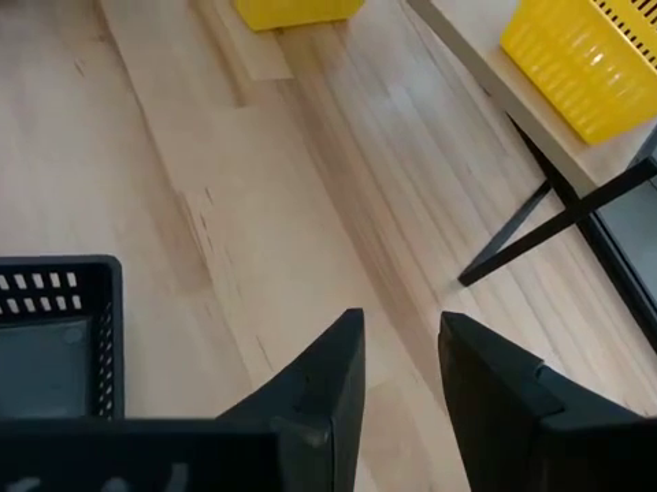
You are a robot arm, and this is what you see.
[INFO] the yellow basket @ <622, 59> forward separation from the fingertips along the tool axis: 6.2 in
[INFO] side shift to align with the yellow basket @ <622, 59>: Right 4.9 in
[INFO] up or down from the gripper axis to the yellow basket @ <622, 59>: Up
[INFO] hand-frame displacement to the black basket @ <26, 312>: Left 7.4 in, then down 2.2 in, then forward 4.3 in
